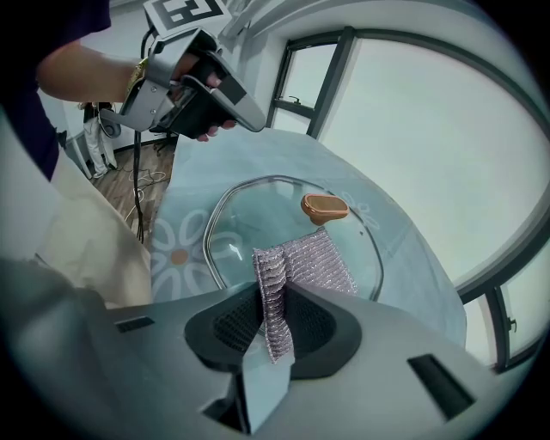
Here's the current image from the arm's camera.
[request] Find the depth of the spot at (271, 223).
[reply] 8.3 inches.
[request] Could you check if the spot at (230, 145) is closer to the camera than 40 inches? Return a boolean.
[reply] True
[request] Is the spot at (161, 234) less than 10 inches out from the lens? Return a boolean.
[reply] True
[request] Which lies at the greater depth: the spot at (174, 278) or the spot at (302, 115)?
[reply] The spot at (302, 115).
